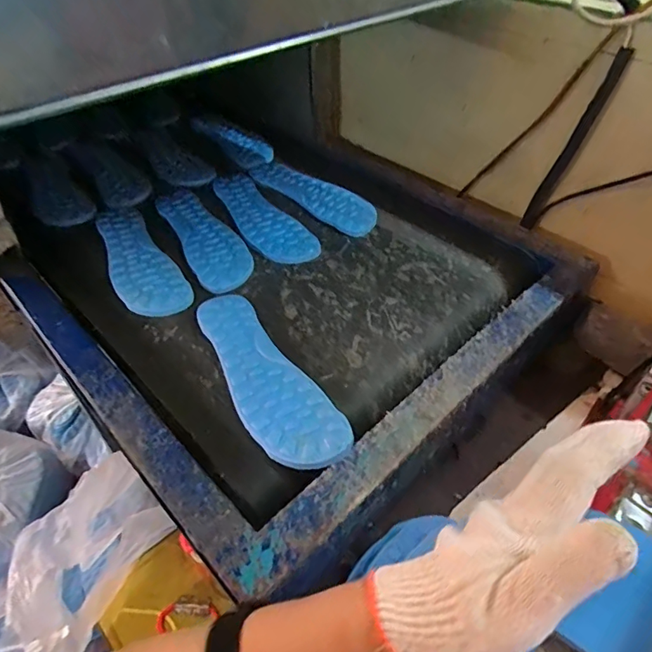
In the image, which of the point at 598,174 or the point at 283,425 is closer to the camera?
the point at 283,425

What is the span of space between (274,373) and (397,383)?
136 millimetres

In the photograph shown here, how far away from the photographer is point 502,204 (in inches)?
28.90

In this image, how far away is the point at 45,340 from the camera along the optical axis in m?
0.543

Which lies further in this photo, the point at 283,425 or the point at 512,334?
the point at 512,334

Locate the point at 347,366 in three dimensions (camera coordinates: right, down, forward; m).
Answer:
(0.024, 0.045, 0.531)

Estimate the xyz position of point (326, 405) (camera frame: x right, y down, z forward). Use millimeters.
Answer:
(0, 81, 485)

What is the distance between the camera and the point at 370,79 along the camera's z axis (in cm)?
83.5

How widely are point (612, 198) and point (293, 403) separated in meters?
0.495

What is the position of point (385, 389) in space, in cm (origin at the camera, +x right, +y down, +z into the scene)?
(6.6, 7.0, 52.5)

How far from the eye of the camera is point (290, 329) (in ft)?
1.872

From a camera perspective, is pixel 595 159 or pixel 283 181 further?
pixel 283 181

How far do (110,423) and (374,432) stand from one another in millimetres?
263

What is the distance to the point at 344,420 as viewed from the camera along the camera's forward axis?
469mm

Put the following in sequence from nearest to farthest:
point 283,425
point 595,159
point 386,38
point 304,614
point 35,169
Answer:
1. point 304,614
2. point 283,425
3. point 595,159
4. point 386,38
5. point 35,169

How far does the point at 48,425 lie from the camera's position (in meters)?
1.064

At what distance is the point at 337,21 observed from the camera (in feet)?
1.452

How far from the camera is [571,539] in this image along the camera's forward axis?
0.708 feet

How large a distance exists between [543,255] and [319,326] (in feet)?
1.106

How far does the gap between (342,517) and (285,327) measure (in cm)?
23.9

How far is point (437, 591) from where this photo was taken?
0.789ft

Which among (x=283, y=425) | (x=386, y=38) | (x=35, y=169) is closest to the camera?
(x=283, y=425)

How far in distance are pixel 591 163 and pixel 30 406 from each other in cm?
116.8
